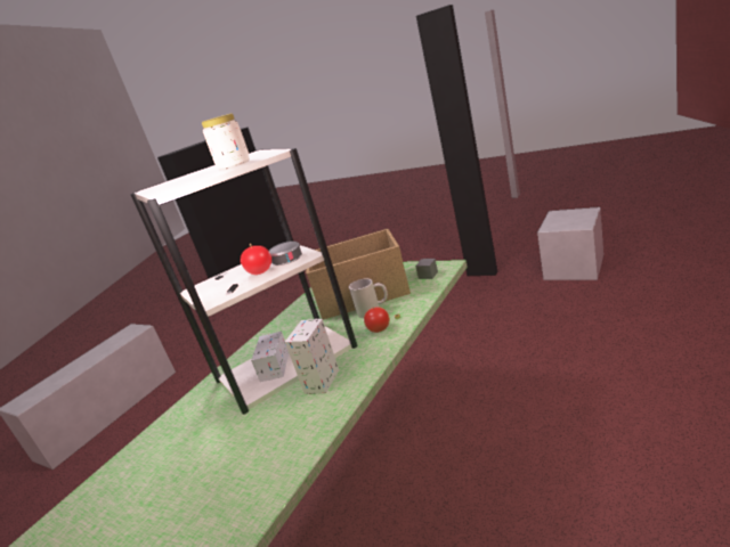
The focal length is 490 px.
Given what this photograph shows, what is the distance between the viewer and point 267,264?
4.069 feet

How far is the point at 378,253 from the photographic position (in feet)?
5.030

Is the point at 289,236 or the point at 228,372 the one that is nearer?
the point at 228,372

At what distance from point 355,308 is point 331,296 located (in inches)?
3.49

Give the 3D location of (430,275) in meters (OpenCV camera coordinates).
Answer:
(0.220, 0.006, 1.650)

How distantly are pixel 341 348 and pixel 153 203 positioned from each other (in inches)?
24.54

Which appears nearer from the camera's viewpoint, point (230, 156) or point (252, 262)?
point (230, 156)

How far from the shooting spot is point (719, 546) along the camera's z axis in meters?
1.297

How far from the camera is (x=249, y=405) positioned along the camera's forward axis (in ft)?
4.063

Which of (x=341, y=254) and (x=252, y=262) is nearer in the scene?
(x=252, y=262)

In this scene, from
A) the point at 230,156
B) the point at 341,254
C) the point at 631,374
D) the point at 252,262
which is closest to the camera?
the point at 230,156

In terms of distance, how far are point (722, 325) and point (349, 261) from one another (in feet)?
5.507

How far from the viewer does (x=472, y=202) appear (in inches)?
113.37

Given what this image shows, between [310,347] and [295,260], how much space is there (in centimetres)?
24.4

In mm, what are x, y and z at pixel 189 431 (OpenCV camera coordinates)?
(-435, 393, 1222)

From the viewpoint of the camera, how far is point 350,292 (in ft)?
5.144

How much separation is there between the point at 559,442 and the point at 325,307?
967mm

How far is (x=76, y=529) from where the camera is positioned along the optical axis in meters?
1.012

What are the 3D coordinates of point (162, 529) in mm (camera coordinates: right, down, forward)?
(-392, 496, 952)

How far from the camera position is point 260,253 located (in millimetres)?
1228

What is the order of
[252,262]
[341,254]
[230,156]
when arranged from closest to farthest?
1. [230,156]
2. [252,262]
3. [341,254]

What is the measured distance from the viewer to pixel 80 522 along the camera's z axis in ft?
3.372

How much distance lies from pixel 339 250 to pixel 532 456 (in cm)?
98.7
